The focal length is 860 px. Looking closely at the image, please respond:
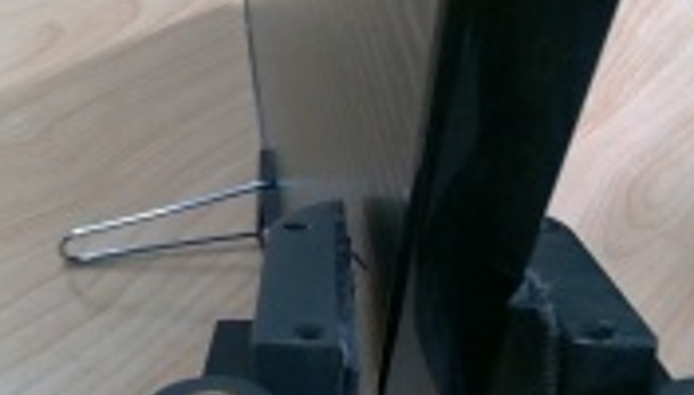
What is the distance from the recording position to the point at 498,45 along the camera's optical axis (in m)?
0.071

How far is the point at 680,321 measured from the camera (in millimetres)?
365

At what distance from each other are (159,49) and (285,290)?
289mm

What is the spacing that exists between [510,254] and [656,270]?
0.321 m

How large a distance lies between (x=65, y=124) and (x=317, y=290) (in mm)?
247

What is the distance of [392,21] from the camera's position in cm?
8.8

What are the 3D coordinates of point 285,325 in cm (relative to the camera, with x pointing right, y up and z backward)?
(-0.6, -1.3, -8.3)

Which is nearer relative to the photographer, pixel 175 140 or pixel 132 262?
pixel 132 262

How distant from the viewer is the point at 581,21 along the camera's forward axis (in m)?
0.070

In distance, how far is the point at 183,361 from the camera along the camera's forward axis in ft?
0.874

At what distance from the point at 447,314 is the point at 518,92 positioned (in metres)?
0.028

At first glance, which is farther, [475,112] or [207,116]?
[207,116]

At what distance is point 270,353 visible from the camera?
0.263 feet

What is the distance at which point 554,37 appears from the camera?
2.80 inches

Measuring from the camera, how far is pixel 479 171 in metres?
0.079

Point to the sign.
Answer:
(360, 9)

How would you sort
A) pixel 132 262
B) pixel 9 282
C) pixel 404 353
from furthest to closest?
pixel 132 262, pixel 9 282, pixel 404 353

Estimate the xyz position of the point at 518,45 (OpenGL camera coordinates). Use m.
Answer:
(0.014, 0.012, -0.071)
